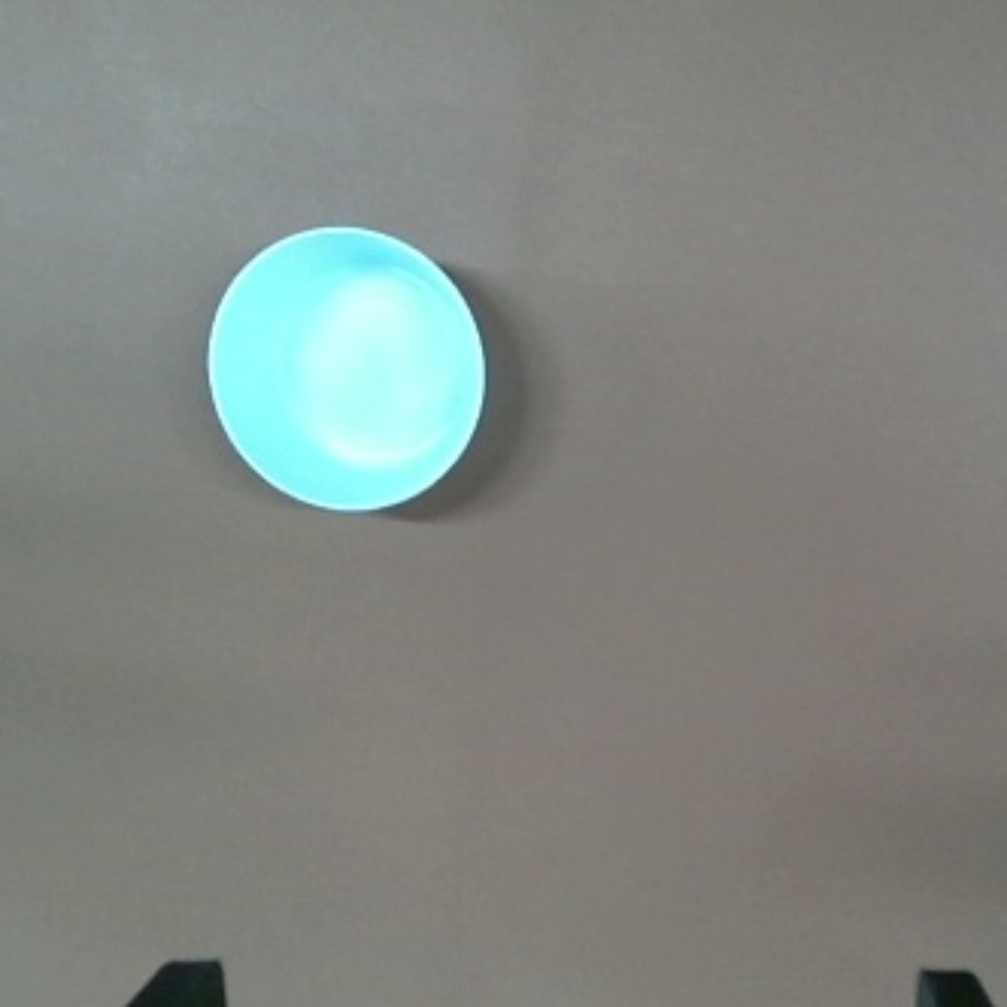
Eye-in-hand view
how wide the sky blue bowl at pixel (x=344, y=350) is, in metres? Around 0.117 m, I'd say.
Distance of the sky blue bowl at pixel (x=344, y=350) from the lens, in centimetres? Roughly 53.4 cm.
